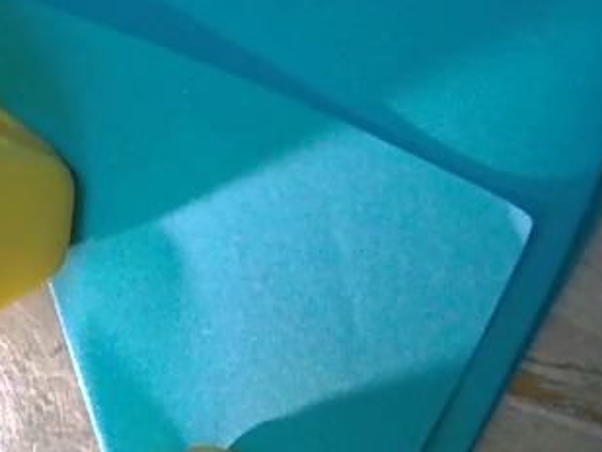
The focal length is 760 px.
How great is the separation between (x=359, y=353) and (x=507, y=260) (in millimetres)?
18

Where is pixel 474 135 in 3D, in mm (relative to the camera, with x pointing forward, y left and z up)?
(68, -14, 8)

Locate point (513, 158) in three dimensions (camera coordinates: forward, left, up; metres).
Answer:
(0.066, -0.017, 0.006)

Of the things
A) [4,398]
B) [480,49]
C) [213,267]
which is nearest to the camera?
[480,49]

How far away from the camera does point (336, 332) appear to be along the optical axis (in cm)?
7.9

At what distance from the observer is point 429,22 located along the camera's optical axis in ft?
0.22

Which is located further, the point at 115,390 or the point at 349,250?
the point at 115,390

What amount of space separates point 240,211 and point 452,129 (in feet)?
0.08

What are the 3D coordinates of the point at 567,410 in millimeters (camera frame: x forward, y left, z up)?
(70, -22, -16)

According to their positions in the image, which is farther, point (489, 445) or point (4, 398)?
point (4, 398)

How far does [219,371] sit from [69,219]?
28 mm

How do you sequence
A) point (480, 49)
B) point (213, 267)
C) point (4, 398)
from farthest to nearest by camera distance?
1. point (4, 398)
2. point (213, 267)
3. point (480, 49)

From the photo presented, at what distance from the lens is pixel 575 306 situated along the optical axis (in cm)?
6.7

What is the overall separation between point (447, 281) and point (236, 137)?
2.6cm

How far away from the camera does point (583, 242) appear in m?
0.07

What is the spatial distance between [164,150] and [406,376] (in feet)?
0.12

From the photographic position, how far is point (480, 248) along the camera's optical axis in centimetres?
6.9

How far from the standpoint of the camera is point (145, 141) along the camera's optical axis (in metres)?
0.09

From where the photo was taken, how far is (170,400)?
0.09 metres

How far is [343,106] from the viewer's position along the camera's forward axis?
0.241ft

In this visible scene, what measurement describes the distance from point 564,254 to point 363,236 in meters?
0.02

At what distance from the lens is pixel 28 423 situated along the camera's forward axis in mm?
114

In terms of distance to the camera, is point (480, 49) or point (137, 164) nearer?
point (480, 49)
